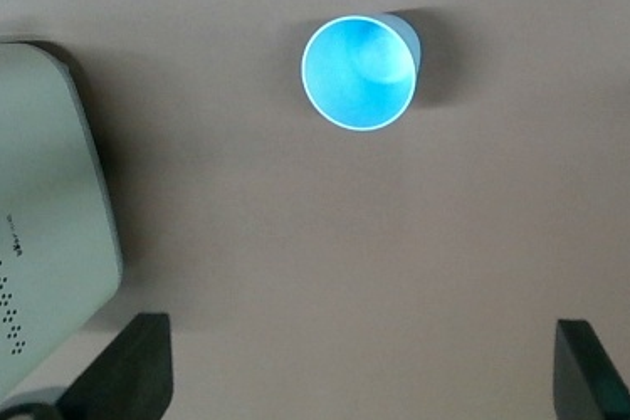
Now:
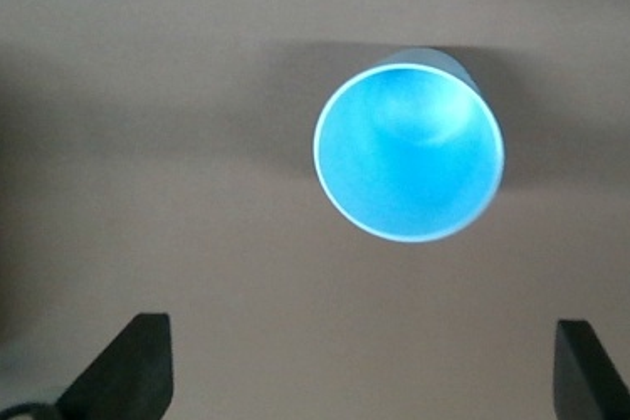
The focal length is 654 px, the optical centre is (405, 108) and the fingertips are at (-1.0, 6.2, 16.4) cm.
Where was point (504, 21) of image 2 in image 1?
out of view
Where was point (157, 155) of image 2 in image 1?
[222, 111]
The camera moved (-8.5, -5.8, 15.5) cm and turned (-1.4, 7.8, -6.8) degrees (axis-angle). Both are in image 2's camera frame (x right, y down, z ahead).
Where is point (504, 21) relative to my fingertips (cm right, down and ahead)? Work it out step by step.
In image 1: out of view, so can't triangulate
Depth ≈ 32.8 cm
Right of the camera = (x - centre x) · depth / focal length = (504 - 405) · 32.8 / 654 = 5.0 cm
Down from the camera = (y - centre y) · depth / focal length = (21 - 108) · 32.8 / 654 = -4.4 cm
Offset = (right, down, depth) - fingertips = (5.0, -4.4, 32.8) - (-1.0, 6.2, 16.4) = (6.0, -10.6, 16.4) cm
Between the fingers? no
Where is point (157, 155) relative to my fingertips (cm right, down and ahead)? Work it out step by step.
In image 1: (222, 111)
Lens distortion: small
Corrected for the turn = (222, 111) rotated by (1.4, -7.8, 6.8) degrees = (124, 67)
Disparity in y = 67 - 155 = -88 px
Pixels from centre = 67 - 108 = -41 px
Depth = (focal length · move down - pixels from centre · move ahead) / disparity = (654 · (-5.8) - (-41) · 15.5) / (-88) = (-3793.2 - (-635.5)) / (-88) = -3157.7 / (-88) = 35.9 cm
Right of the camera = (x - centre x) · depth / focal length = (157 - 405) · 35.9 / 654 = -13.6 cm
Down from the camera = (y - centre y) · depth / focal length = (155 - 108) · 35.9 / 654 = 2.6 cm
Offset = (right, down, depth) - fingertips = (-13.6, 2.6, 35.9) - (-1.0, 6.2, 16.4) = (-12.6, -3.6, 19.5) cm
Between the fingers? no
